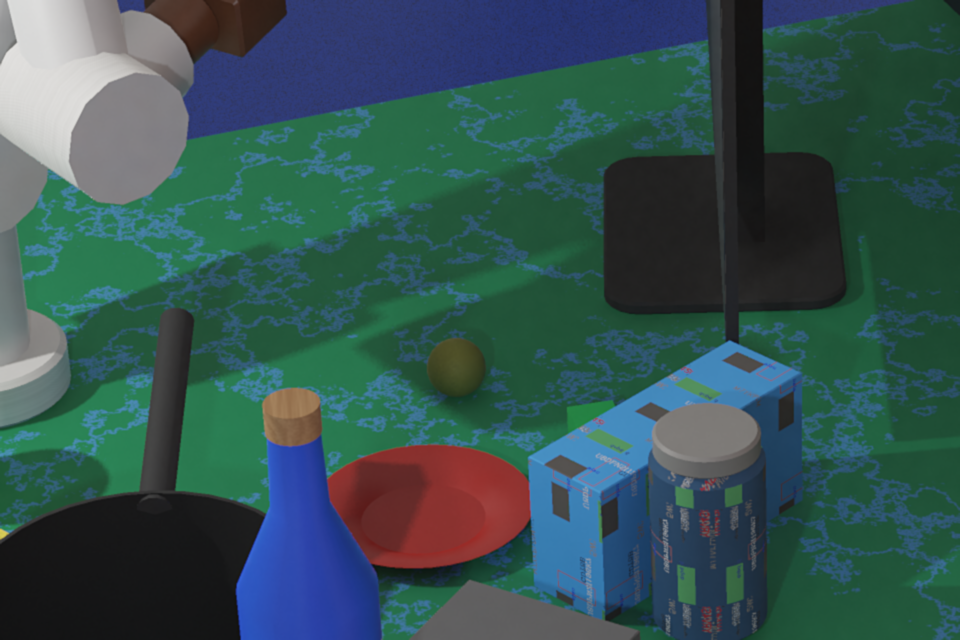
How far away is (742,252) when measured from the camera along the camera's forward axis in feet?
8.57

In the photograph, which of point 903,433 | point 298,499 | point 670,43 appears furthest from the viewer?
point 670,43

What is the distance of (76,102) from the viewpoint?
2278 millimetres

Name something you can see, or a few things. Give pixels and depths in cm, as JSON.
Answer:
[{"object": "box", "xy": [613, 477], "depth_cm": 220.8}, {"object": "jar", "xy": [708, 523], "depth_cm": 216.6}]

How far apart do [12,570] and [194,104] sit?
2179 mm

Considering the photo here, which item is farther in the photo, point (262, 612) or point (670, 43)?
point (670, 43)

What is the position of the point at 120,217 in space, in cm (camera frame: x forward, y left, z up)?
(272.1, 26.7, 7.6)

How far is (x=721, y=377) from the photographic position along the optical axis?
2.30 metres

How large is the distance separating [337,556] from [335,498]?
42.1 centimetres

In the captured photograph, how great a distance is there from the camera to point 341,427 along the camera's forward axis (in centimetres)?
245.4

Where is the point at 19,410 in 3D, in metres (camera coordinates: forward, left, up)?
(2.468, 0.310, -0.061)

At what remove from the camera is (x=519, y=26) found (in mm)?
4439

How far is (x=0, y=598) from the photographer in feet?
7.07

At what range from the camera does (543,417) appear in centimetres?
245.2

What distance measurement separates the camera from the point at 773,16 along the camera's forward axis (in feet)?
14.53

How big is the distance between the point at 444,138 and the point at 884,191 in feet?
1.13

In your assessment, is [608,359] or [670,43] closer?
[608,359]

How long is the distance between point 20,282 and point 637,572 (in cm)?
49.7
